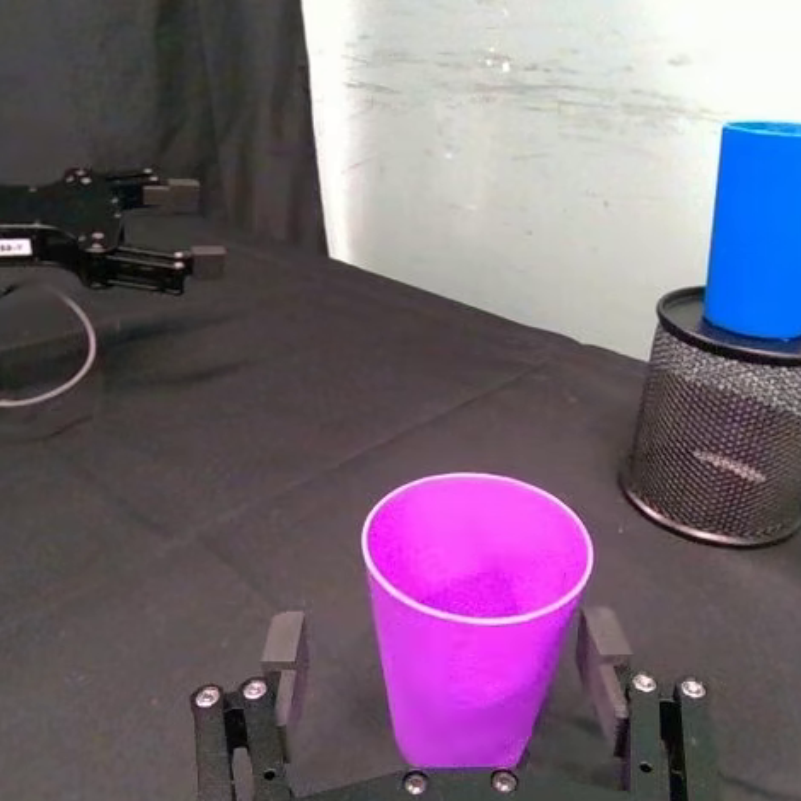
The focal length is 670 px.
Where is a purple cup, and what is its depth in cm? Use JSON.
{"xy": [476, 558], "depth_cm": 22.2}
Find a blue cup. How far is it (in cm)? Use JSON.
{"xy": [795, 183], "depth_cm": 25.1}
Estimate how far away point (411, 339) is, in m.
0.522
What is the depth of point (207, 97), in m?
0.901
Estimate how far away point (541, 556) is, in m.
0.208
